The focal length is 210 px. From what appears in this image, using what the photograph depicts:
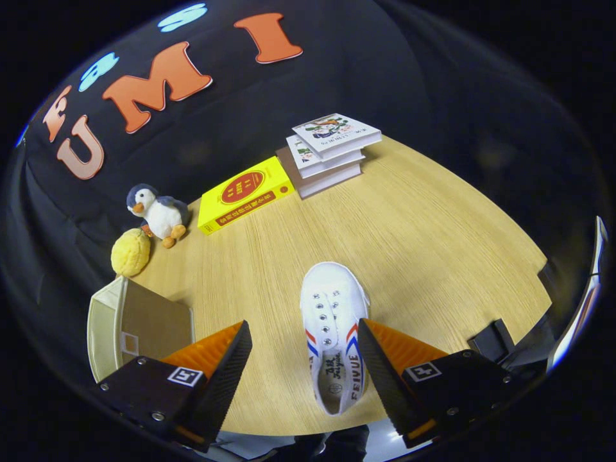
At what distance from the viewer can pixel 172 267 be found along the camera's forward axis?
0.464 metres

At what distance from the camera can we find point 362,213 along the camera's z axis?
38.7 cm

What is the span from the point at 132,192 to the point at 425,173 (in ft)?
2.471

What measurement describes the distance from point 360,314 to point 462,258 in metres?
0.195

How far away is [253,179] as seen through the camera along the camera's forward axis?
0.534 meters

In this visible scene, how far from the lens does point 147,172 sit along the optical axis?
600 millimetres

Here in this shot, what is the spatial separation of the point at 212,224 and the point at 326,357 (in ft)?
1.410

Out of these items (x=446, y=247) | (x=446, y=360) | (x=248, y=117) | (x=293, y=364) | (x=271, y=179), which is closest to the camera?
(x=446, y=360)

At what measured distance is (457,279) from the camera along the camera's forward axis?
0.241 m

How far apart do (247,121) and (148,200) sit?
1.382ft

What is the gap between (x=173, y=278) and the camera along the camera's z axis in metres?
0.433

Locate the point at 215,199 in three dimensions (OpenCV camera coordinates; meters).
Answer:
(-0.254, -0.103, 0.535)

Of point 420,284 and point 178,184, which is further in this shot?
point 178,184

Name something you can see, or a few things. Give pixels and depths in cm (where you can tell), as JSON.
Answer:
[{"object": "beige storage box", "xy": [130, 324]}, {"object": "white canvas shoe", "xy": [332, 321], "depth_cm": 21.1}, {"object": "yellow plush ball", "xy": [130, 251], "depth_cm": 46.3}, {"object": "wooden table", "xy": [428, 243], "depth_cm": 29.8}, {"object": "yellow book", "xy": [244, 194], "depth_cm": 49.4}, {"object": "plush penguin", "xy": [158, 212], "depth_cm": 48.2}]

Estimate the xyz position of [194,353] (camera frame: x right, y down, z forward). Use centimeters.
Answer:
(-6.3, 7.7, 8.5)

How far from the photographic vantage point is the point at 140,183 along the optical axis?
2.034 ft

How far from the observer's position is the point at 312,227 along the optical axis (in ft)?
1.319
